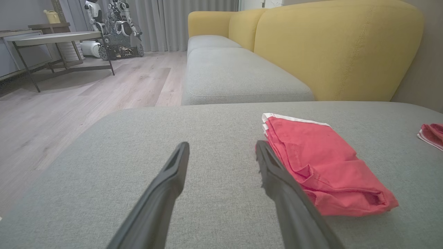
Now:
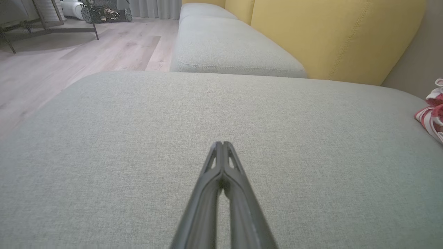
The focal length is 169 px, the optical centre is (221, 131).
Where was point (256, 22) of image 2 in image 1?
[259, 49]
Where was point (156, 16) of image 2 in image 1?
[166, 50]
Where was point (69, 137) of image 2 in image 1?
[93, 179]
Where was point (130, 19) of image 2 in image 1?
[142, 54]
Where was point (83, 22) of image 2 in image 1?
[100, 60]
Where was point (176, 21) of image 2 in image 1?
[184, 53]
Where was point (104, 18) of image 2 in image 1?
[118, 55]
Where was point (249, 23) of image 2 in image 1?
[252, 50]
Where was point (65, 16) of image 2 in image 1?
[84, 56]
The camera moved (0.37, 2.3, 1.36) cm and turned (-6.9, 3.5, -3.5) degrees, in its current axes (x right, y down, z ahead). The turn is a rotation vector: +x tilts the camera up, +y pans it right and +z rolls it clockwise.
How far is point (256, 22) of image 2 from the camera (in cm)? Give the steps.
Match in image 1: (259, 49)
Lens distortion: small
Corrected for the turn = (259, 49) rotated by (6.9, -3.5, 3.5) degrees = (256, 26)
Disparity in y = 26 - 22 = 4 px, too small to triangulate
Depth ≈ 131.1 cm
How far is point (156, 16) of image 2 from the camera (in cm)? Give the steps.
Match in image 1: (166, 50)
Lens distortion: small
Corrected for the turn = (166, 50) rotated by (6.9, -3.5, 3.5) degrees = (156, 17)
Disparity in y = 17 - 16 = 1 px, too small to triangulate
Depth ≈ 310.0 cm
